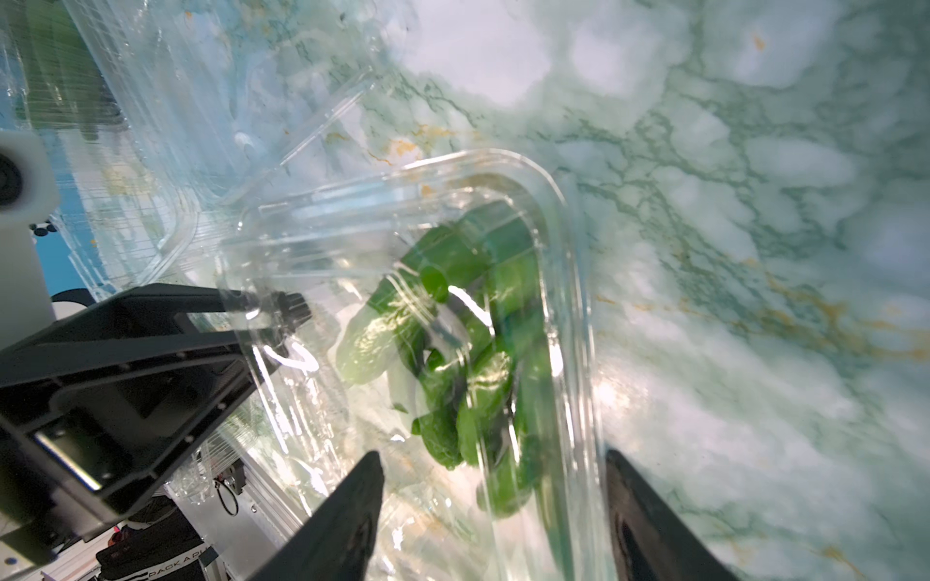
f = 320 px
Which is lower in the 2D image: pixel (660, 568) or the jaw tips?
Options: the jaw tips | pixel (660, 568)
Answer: pixel (660, 568)
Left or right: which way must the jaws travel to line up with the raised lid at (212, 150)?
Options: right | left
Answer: left
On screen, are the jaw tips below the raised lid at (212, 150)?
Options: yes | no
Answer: yes
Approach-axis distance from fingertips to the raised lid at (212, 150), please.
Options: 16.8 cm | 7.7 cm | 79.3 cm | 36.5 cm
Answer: 16.8 cm
